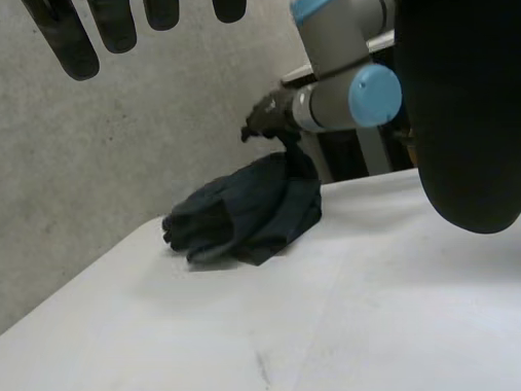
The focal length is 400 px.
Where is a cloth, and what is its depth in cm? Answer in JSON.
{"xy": [248, 214], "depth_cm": 52.1}
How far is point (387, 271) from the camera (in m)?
0.42
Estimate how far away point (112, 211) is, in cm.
87.6
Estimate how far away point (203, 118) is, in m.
1.22
